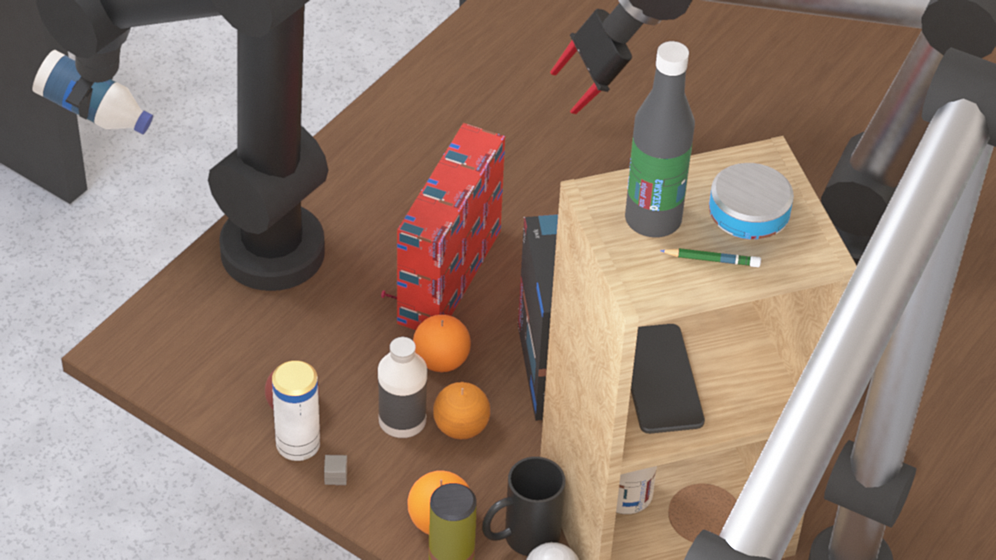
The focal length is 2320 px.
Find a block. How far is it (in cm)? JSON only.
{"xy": [335, 470], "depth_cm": 278.0}
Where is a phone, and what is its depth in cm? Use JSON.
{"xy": [664, 382], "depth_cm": 257.5}
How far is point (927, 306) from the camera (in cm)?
237.4
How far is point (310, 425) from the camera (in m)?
2.77
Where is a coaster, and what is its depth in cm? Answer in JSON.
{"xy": [700, 509], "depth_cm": 276.8}
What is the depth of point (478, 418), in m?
2.81
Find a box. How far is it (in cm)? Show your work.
Position in the image: (450, 227)
Opposite edges: (397, 319), (503, 136)
Size in pixels = sqrt((503 - 397)^2 + (319 - 136)^2) = 211 px
Physical size ≈ 26.9 cm
Distance = focal length * physical size / size in pixels = 2320 * 26.9 / 211 = 295.8 cm
